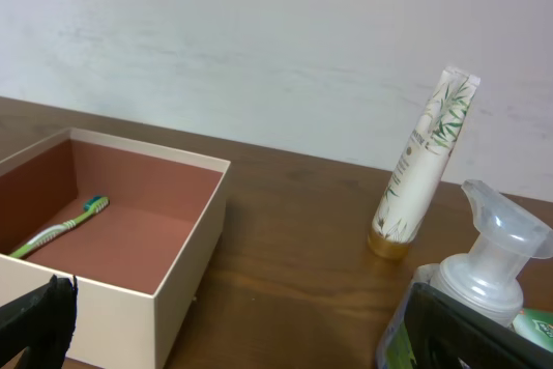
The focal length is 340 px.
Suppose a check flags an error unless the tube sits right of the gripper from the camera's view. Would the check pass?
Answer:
yes
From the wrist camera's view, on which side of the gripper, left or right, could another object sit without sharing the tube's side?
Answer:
left
